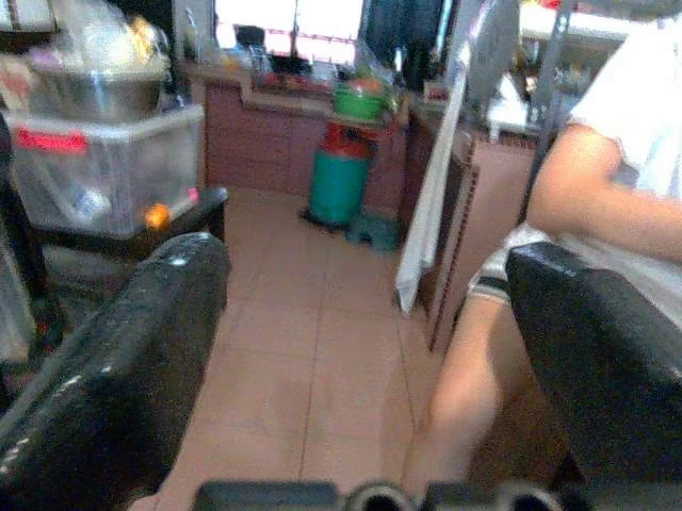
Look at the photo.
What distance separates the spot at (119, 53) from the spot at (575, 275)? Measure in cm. 104.3 centimeters
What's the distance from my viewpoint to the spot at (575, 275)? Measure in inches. 3.1 inches
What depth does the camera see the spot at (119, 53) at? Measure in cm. 89.3 centimeters
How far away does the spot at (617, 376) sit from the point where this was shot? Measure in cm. 6.8 centimeters
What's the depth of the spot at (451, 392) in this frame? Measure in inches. 26.4 inches
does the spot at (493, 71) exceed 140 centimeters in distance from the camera no
